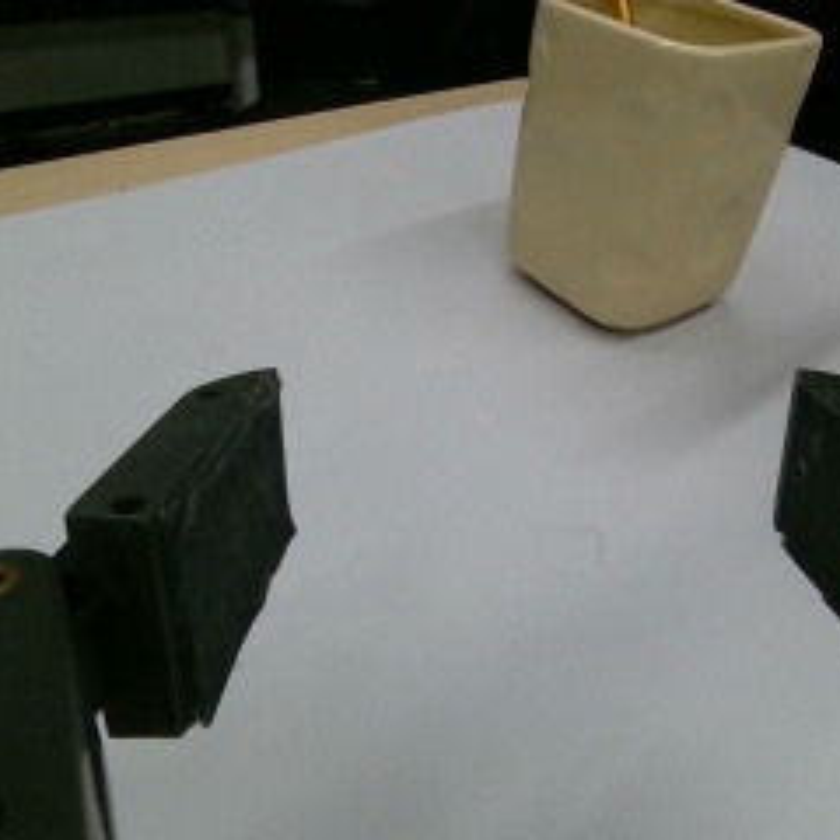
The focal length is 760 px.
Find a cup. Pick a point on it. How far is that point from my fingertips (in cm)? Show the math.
Where the fingertips would meet: pixel (550, 469), depth ≈ 11.4 cm
Cup: pixel (656, 159), depth ≈ 25.6 cm
Forward = object depth - fingertip depth = 25.6 - 11.4 = 14.2 cm
Right of the fingertips ≈ 4.8 cm
Down from the fingertips ≈ -9.5 cm
Distance = √(forward² + right² + down²) = √(14.2² + 4.8² + (-9.5)²) = 17.7 cm
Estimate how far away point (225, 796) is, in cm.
16.0
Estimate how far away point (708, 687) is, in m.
0.19
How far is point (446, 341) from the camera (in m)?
0.30
